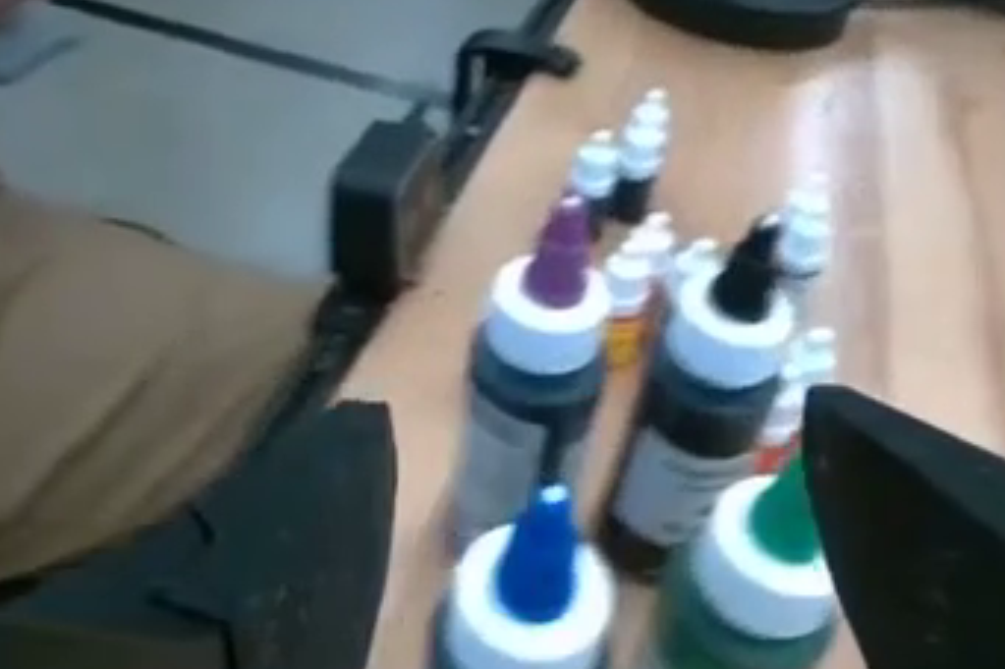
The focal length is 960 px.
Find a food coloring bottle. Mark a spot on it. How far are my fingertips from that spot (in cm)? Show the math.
Where the fingertips would meet: at (605, 422), depth ≈ 10.9 cm
Food coloring bottle: at (537, 366), depth ≈ 22.2 cm
Ahead = object depth - fingertip depth = 22.2 - 10.9 = 11.3 cm
Right of the fingertips ≈ -0.5 cm
Down from the fingertips ≈ 0.6 cm
Distance = √(ahead² + right² + down²) = √(11.3² + (-0.5)² + 0.6²) = 11.3 cm
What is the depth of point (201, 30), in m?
2.24
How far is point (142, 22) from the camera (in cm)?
223.5
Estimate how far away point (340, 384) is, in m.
0.33
